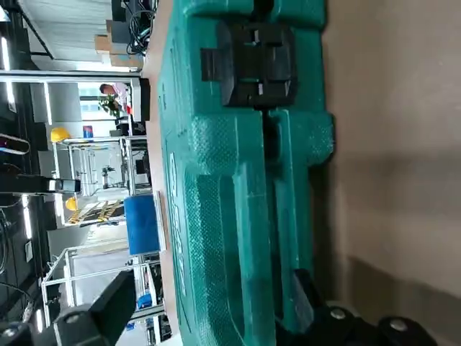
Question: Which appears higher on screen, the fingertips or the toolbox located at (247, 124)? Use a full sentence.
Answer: The toolbox located at (247, 124) is higher in the camera image.

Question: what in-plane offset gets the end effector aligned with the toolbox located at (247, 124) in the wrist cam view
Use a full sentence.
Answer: The planar move that aligns the end effector with the toolbox is 0.017 m to the right and 0.082 m up.

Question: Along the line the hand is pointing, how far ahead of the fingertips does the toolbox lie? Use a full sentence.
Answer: Along the gripper's pointing direction, the toolbox lies ahead of the fingertips by 0.007 m.

